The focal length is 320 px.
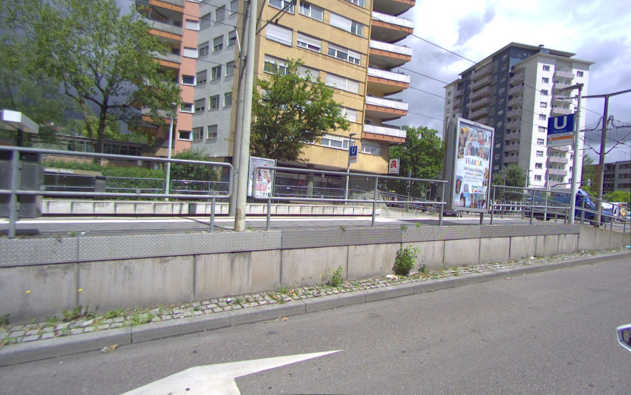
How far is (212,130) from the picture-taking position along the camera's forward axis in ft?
104

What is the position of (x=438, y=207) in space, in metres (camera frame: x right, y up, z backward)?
(2.50, -0.16, -6.71)

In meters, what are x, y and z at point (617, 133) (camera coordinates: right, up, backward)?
(19.81, 4.19, -21.41)

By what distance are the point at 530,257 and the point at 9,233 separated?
383 inches

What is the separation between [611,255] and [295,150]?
2127 cm

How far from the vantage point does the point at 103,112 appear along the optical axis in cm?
2489

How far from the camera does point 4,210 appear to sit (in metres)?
3.27

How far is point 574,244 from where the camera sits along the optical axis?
968cm

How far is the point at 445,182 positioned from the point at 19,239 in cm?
668

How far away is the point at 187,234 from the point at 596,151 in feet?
99.3

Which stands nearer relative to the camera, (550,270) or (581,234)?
(550,270)

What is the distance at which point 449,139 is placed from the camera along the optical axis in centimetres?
675

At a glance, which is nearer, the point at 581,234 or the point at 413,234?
the point at 413,234

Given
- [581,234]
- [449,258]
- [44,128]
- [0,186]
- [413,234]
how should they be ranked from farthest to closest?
[44,128], [581,234], [449,258], [413,234], [0,186]

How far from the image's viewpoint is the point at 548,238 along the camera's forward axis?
8.92 meters

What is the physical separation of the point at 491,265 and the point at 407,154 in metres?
34.3

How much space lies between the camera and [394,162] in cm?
3393

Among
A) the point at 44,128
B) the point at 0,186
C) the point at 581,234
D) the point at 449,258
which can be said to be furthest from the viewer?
the point at 44,128

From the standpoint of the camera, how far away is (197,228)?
14.5 ft

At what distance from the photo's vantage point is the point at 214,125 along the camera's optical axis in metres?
31.2

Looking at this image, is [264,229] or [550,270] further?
[550,270]

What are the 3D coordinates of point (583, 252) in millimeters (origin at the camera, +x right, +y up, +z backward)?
(7421, -1424, -9052)

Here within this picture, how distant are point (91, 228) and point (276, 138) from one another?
66.0ft
